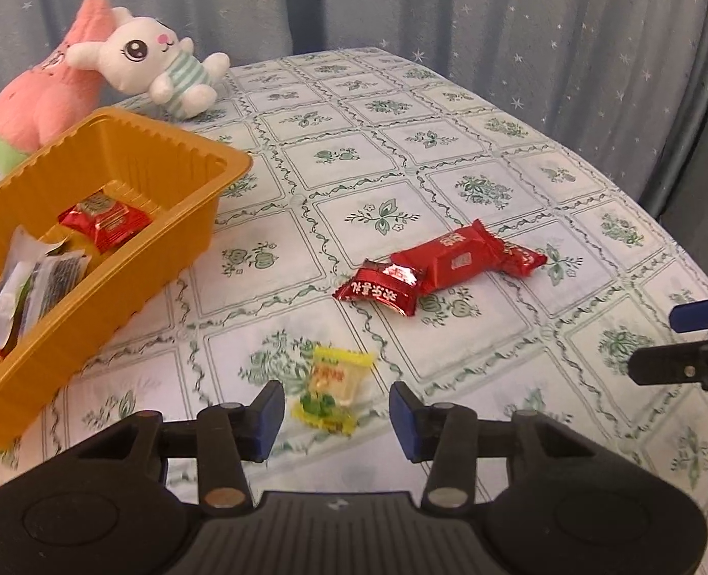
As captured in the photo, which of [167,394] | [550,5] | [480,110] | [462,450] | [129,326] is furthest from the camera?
[550,5]

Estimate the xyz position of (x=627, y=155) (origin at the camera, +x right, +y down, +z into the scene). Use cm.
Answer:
(82.9, -40.1, 87.9)

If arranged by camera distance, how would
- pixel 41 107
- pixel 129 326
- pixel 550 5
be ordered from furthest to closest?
pixel 550 5
pixel 41 107
pixel 129 326

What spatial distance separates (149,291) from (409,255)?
0.165 meters

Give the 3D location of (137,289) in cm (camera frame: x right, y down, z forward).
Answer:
(-12.9, 0.1, 20.1)

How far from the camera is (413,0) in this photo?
1.911 feet

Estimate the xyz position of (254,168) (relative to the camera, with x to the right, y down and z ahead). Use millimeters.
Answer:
(-85, -103, 311)

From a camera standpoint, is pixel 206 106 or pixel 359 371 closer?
pixel 359 371

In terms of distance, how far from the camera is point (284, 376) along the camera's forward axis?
7.65 inches

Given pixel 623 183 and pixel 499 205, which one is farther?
pixel 623 183

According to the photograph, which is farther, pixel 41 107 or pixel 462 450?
pixel 41 107

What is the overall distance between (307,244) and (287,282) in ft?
0.115

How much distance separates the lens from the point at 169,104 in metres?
0.366

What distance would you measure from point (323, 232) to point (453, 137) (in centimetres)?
19.2

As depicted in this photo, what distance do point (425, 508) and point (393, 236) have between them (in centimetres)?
21.9

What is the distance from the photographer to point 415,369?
7.82 inches

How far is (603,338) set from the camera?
0.210m

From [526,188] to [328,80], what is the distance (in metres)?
0.310

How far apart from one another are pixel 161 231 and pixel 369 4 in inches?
25.55

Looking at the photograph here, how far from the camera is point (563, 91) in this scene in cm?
73.3

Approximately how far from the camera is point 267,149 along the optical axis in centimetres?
33.4

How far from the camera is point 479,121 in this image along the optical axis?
38.5 centimetres

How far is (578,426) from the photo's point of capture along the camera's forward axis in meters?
0.173
